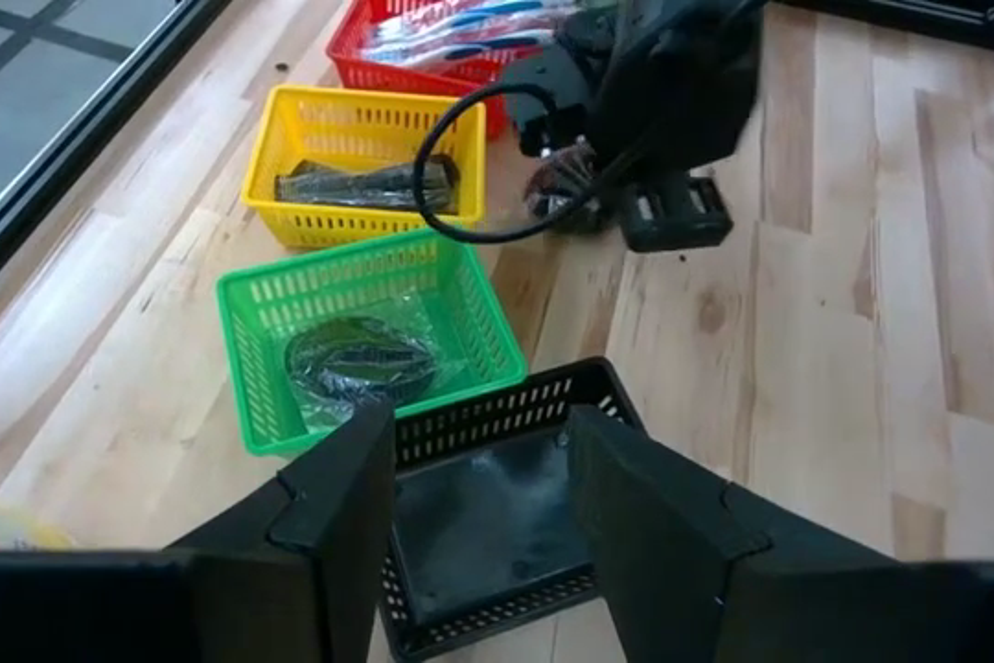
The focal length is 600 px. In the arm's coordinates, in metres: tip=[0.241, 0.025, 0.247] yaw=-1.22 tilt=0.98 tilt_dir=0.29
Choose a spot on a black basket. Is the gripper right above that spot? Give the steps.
Black basket: at (488, 568)
Where the gripper would land: (414, 636)
Gap right in the image ≈ 0.042 m
Gap up in the image ≈ 0.039 m
Image right, in the arm's axes = (cos(yaw), sin(yaw)) = (cos(-1.22), sin(-1.22)) = (0.344, -0.939)
Image up, in the arm's axes = (-sin(yaw), cos(yaw)) = (0.939, 0.344)
Move = gap right × image right + gap up × image up = 0.042 × (0.344, -0.939) + 0.039 × (0.939, 0.344) = (0.051, -0.026) m
New position = tip + move = (0.241, 0.025) + (0.051, -0.026) = (0.292, -0.001) m
Length of the move = √(0.051² + (-0.026)²) = 0.057 m
Lined up (within 0.02 m)? 0.057 ≥ 0.02, so no
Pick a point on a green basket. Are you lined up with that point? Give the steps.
Green basket: at (308, 288)
Where the gripper would land: (414, 636)
Gap right in the image ≈ -0.068 m
Gap up in the image ≈ 0.189 m
Image right, in the arm's axes = (cos(yaw), sin(yaw)) = (cos(-1.22), sin(-1.22)) = (0.344, -0.939)
Image up, in the arm's axes = (-sin(yaw), cos(yaw)) = (0.939, 0.344)
Move = gap right × image right + gap up × image up = -0.068 × (0.344, -0.939) + 0.189 × (0.939, 0.344) = (0.154, 0.129) m
New position = tip + move = (0.241, 0.025) + (0.154, 0.129) = (0.395, 0.154) m
Length of the move = √(0.154² + 0.129²) = 0.201 m
Lined up (within 0.02 m)? 0.201 ≥ 0.02, so no
